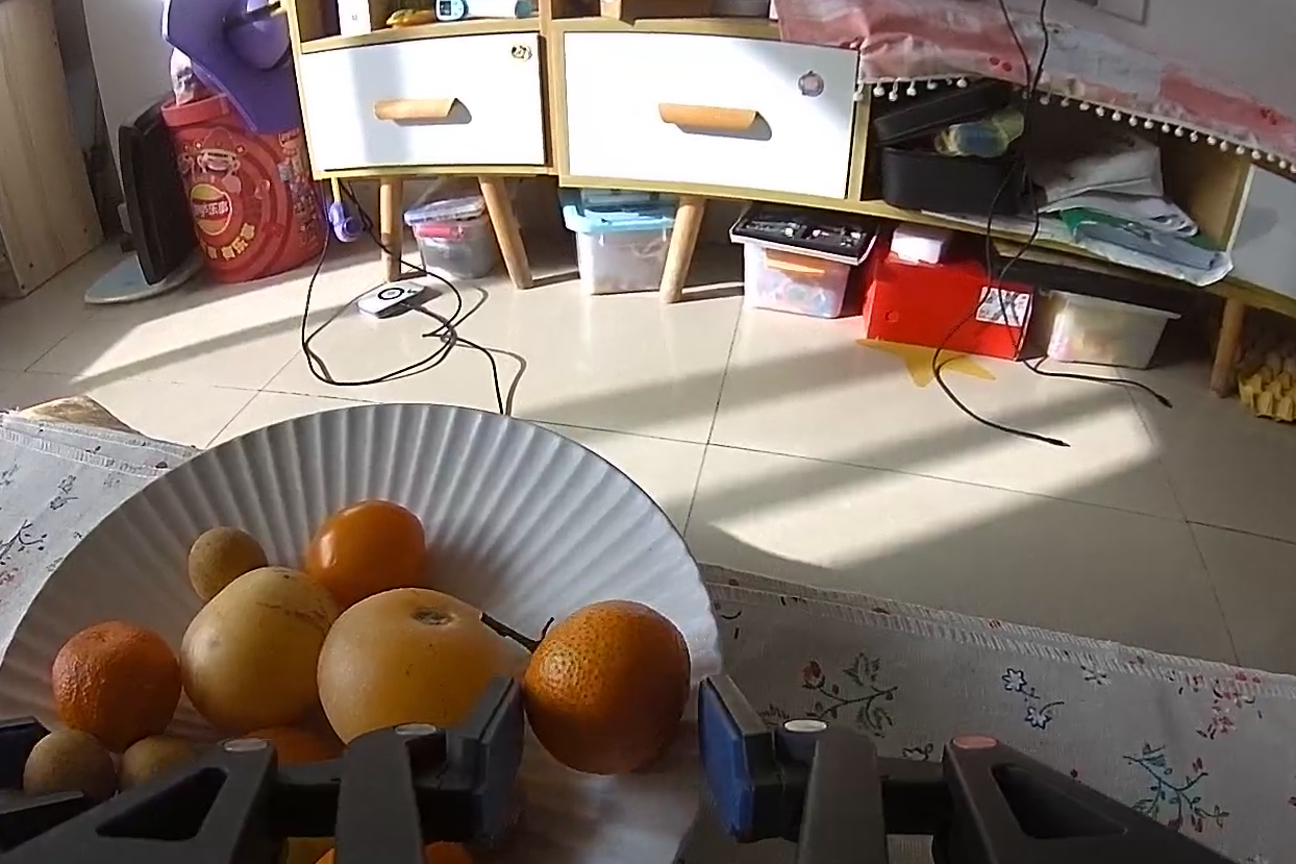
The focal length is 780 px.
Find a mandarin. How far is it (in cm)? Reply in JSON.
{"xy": [605, 684], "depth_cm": 13.3}
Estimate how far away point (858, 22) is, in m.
0.735
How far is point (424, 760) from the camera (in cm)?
9.8
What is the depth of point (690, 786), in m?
0.155
